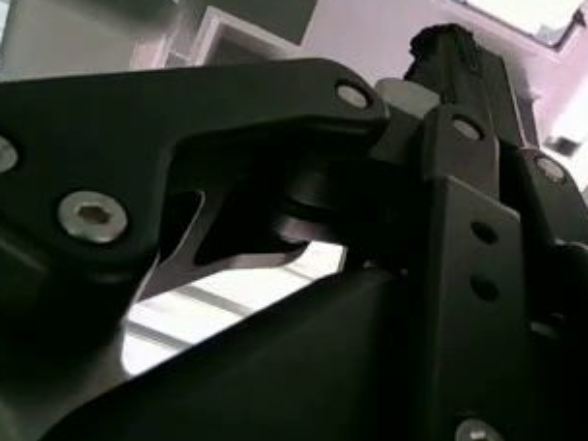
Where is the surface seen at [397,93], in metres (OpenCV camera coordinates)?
(0.018, -0.023, 0.134)

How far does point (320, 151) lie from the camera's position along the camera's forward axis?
111mm

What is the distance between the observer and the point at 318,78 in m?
0.117

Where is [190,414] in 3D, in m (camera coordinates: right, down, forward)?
(-0.008, 0.016, 0.069)

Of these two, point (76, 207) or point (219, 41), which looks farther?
point (219, 41)

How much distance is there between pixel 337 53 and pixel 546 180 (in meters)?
0.187

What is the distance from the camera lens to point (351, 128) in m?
0.111

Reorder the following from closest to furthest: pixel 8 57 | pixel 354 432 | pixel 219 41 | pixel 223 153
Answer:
pixel 354 432 → pixel 223 153 → pixel 8 57 → pixel 219 41

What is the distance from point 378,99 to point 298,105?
17 millimetres

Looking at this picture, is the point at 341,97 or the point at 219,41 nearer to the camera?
the point at 341,97

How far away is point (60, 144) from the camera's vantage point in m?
0.086

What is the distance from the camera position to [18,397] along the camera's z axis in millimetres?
75

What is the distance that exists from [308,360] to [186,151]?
0.102 ft

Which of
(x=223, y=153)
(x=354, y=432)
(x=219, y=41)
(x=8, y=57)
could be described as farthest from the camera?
(x=219, y=41)

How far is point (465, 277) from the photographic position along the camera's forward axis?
0.284 feet

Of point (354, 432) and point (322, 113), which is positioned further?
point (322, 113)

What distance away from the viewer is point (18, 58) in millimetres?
155

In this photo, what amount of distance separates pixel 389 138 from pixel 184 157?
3.8 centimetres

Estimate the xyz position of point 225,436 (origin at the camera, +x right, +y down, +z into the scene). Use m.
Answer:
(-0.005, 0.018, 0.069)

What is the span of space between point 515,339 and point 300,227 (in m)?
0.042

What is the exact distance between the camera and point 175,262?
0.340ft

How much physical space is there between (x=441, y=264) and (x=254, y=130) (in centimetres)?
3.1

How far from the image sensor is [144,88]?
0.099 metres
